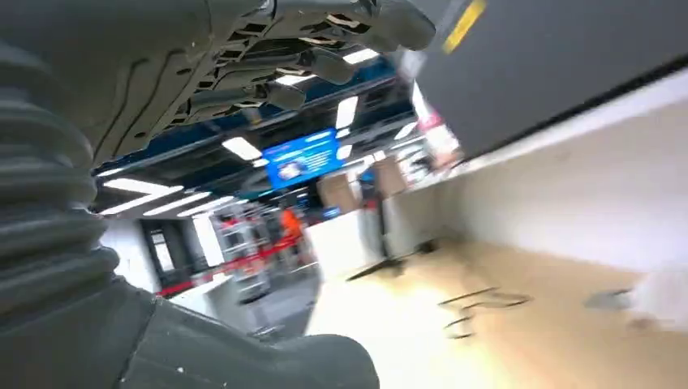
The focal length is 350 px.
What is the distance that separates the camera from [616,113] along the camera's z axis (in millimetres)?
283
